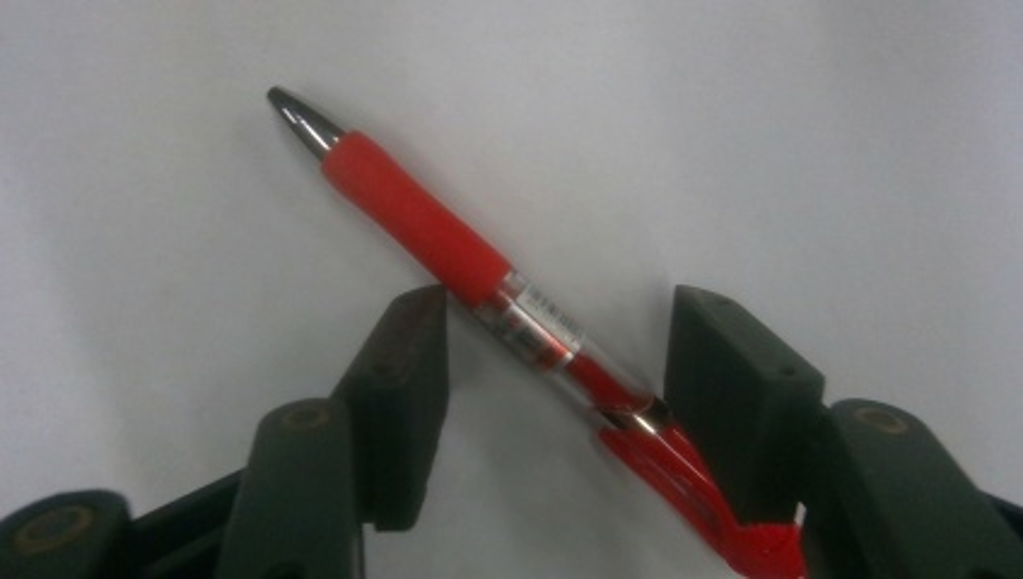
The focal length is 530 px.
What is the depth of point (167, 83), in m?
0.103
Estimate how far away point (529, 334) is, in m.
0.103
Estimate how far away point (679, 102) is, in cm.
10.9
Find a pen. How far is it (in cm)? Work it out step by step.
Location: (503, 297)
Edges: (517, 353), (558, 309)
Apparent size = √((558 - 517)² + (353 - 309)²) = 60 px
Real size ≈ 1.2 cm
Distance from the camera = focal length · real size / apparent size = 530 · 1.2 / 60 = 10.6 cm
